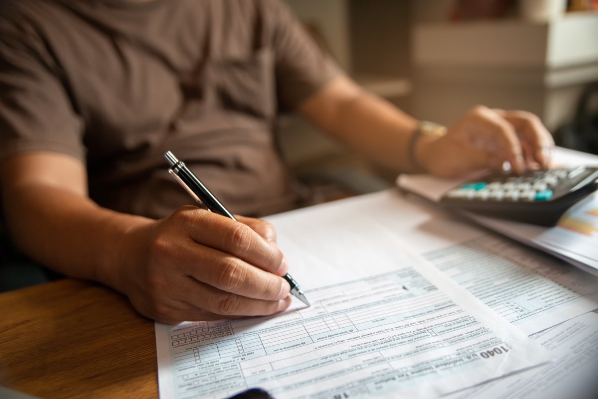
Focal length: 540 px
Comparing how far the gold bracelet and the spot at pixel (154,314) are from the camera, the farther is the gold bracelet.
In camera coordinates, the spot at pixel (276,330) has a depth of 0.346 metres.
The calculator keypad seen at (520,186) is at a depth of 0.451 metres.
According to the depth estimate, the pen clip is 0.354 metres from the camera.
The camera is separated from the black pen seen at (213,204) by 0.357 metres.
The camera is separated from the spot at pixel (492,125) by 0.499 metres.
